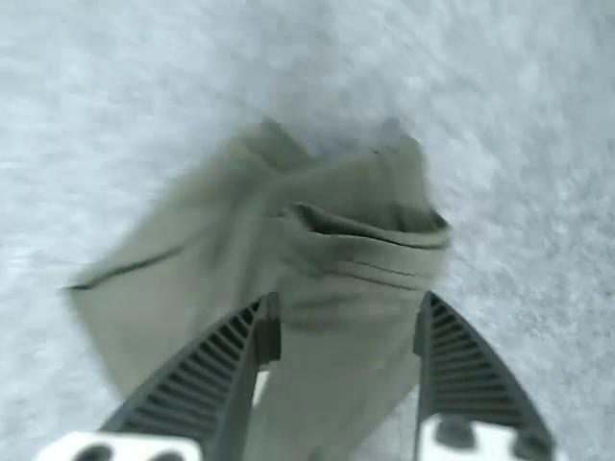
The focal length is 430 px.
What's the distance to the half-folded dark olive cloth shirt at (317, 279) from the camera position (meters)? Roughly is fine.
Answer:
around 0.20 m
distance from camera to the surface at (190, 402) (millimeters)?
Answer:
around 88 mm
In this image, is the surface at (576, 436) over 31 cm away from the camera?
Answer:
nope
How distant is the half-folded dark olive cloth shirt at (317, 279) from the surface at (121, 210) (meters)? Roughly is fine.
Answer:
around 0.11 m
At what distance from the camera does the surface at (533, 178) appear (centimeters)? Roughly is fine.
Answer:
around 22 cm
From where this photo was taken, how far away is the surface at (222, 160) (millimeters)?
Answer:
around 224 mm
